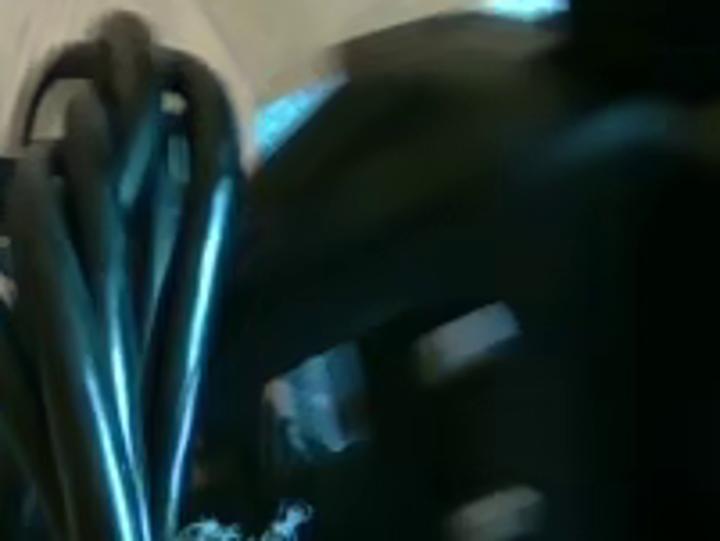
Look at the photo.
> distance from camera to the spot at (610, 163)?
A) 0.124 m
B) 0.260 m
A
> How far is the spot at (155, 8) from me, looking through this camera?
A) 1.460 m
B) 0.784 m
B
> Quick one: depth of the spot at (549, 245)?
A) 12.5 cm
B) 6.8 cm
A
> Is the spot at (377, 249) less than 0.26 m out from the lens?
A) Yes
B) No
A
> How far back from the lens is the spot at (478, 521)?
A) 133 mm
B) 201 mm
A
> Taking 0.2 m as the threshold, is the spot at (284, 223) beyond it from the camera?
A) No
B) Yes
A
